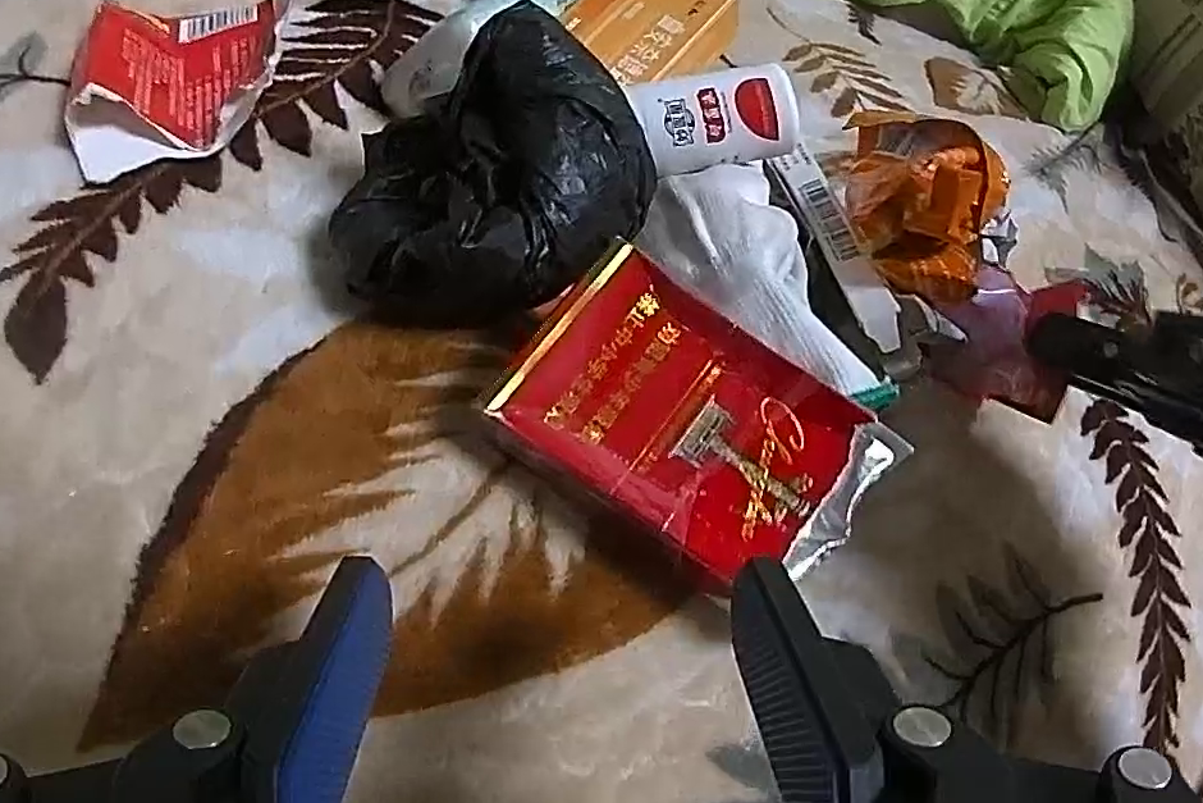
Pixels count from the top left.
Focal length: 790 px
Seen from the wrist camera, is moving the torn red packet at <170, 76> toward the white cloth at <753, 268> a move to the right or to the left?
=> right
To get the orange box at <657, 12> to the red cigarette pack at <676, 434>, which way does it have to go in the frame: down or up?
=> down
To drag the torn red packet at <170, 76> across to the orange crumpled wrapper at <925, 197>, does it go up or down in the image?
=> down
